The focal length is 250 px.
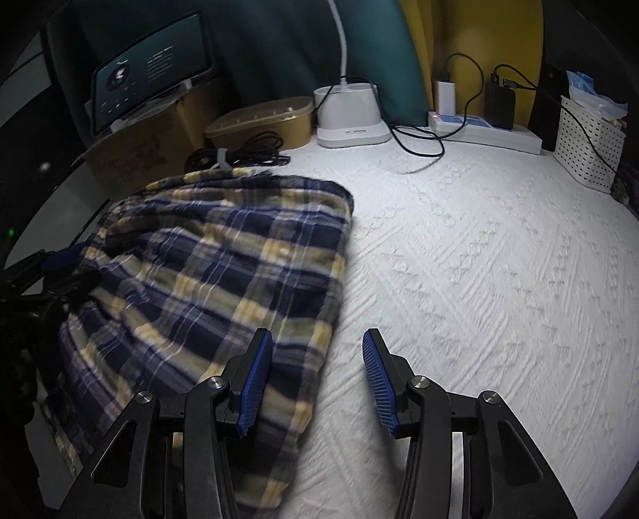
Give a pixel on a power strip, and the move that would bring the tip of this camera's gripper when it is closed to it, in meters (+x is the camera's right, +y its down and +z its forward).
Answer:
(487, 132), offset (0.237, -0.235, 0.114)

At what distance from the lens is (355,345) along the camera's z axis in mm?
135

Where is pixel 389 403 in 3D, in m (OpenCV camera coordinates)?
(0.024, 0.043, 0.071)

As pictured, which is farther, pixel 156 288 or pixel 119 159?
pixel 119 159

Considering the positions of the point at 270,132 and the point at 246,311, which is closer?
the point at 246,311

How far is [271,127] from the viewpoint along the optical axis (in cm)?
27.9

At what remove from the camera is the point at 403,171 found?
23.3cm

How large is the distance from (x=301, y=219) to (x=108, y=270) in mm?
159

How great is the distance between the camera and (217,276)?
144 mm

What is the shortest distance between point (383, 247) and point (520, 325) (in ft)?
0.37

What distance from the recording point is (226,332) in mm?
124

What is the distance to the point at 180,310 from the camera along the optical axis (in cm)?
13.2

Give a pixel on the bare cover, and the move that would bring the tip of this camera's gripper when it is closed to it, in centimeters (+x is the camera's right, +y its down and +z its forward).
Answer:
(479,279), offset (10.9, -3.2, 1.4)

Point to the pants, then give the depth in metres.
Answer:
[207,256], 0.151 metres

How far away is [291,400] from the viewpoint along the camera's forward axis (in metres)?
0.11

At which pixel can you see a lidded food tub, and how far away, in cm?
[263,119], 27.2 cm

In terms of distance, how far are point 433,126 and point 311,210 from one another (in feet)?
0.88

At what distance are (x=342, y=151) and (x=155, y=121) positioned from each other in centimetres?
27.0

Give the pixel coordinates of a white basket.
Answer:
(587,147)

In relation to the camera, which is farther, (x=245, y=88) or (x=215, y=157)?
(x=245, y=88)

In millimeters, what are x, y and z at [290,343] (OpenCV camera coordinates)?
(-14, 35, 121)

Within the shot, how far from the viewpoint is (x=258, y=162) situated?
29.5 cm
